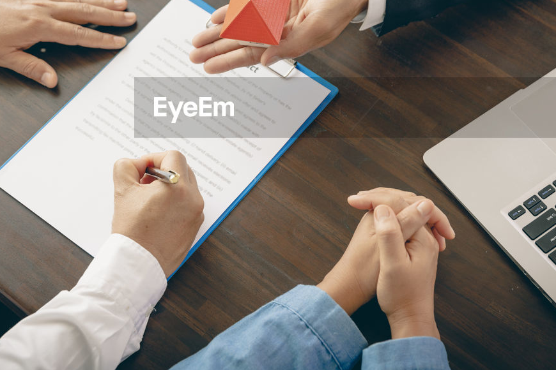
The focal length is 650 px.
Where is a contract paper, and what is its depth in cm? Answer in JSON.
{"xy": [108, 132], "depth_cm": 66.1}
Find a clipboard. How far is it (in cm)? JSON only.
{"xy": [42, 140], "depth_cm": 65.5}
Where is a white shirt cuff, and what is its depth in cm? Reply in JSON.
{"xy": [125, 278], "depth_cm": 58.6}
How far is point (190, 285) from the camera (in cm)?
61.1
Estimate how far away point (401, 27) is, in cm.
71.7
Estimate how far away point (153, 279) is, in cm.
59.4
